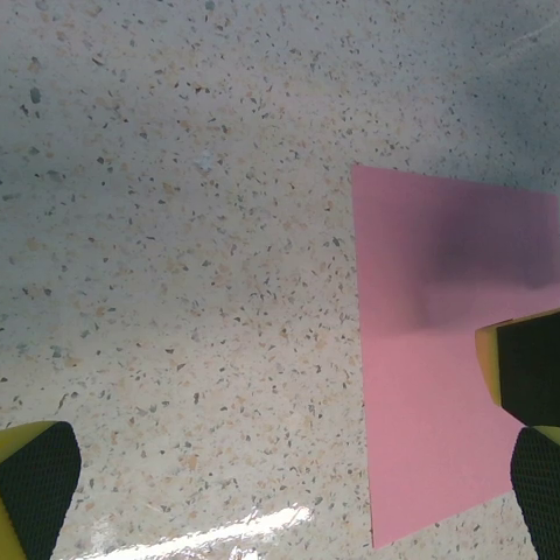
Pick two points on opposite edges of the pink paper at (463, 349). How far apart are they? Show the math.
Physical size ≈ 18.8 cm
Edge pixels: (454, 180), (472, 505)
Apparent size = √((472 − 454)² + (505 − 180)²) = 325 px
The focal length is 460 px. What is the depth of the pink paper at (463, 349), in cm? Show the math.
Depth = focal length × physical size ÷ apparent size = 460 × 18.8 ÷ 325 = 26.6 cm
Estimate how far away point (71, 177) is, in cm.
16.2
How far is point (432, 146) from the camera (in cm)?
26.2
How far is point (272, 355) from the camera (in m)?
0.20
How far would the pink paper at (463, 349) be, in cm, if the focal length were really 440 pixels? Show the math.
Depth = focal length × physical size ÷ apparent size = 440 × 18.8 ÷ 325 = 25.5 cm
